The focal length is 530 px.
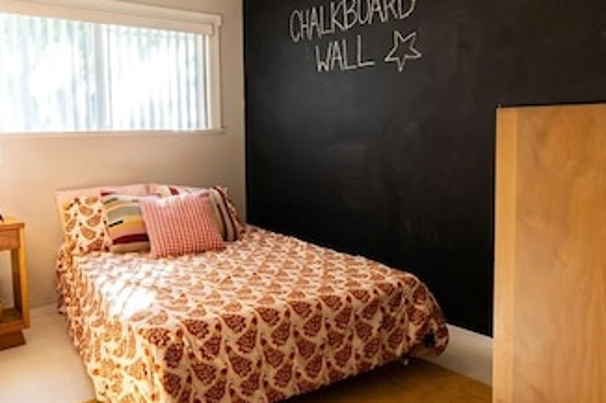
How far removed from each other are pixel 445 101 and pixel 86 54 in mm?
2316

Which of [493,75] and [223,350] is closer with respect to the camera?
[223,350]

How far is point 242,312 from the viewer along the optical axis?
85.4 inches

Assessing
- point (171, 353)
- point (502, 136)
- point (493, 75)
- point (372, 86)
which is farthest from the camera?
point (372, 86)

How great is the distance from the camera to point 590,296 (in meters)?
0.95

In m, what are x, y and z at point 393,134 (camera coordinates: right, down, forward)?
(0.53, -0.42, 3.31)

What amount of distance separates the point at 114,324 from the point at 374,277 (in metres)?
1.22

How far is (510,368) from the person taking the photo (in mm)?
1060

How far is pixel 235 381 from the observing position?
2101mm

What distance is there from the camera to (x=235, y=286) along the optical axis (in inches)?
96.2

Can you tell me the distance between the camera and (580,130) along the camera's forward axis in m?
0.93

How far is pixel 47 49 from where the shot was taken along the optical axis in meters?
3.23

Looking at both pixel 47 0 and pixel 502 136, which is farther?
pixel 47 0

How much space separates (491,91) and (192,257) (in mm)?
1814

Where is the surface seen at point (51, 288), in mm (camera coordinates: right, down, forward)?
(-1672, 574, 3393)

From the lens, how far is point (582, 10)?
2493 mm

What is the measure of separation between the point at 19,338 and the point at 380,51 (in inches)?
107

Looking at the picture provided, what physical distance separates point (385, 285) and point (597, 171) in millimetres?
1714

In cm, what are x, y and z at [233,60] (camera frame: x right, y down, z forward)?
(-58, -115, 422)

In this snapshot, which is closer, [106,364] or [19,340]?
[106,364]

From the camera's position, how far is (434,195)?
315 cm

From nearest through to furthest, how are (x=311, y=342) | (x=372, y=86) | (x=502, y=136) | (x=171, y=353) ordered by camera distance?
(x=502, y=136) < (x=171, y=353) < (x=311, y=342) < (x=372, y=86)

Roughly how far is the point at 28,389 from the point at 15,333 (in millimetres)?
557
